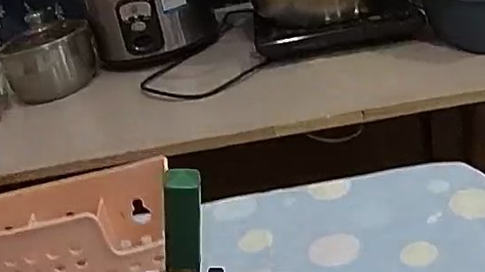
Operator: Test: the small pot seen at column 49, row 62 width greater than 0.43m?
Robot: no
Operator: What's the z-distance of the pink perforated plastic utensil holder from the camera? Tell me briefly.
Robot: Approximately 0.41m.
